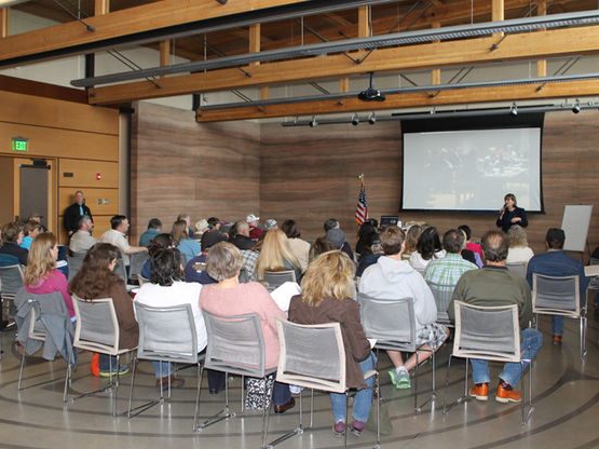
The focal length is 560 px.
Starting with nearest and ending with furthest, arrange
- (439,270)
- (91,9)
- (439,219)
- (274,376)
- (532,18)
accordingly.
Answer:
(274,376)
(439,270)
(532,18)
(91,9)
(439,219)

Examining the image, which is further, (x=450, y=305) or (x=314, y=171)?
(x=314, y=171)

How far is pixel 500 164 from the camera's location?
1304cm

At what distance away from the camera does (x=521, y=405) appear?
4.24 metres

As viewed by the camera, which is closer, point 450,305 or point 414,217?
point 450,305

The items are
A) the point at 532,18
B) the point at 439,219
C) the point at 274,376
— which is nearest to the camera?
the point at 274,376

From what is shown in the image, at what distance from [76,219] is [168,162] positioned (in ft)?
9.70

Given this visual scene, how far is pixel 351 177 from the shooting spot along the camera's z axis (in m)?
15.1

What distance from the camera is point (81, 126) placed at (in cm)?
1165

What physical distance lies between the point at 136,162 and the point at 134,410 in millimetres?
9050

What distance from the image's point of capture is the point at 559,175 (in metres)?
12.7

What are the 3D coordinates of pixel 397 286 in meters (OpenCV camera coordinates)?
(0.75, 0.47, 4.24)

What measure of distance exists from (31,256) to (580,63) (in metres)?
12.1

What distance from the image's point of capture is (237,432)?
3.81m

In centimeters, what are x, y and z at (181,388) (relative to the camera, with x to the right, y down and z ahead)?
(-101, 140, 480)

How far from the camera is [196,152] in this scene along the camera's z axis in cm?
1404

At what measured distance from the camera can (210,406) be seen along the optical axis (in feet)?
14.2

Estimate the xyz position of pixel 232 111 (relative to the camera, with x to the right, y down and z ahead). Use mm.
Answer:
(-1627, -2743, 13630)

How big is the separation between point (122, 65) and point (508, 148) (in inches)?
352

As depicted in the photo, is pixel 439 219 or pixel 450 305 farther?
pixel 439 219

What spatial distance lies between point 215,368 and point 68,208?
335 inches

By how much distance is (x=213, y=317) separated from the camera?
141 inches

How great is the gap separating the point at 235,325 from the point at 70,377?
7.24ft
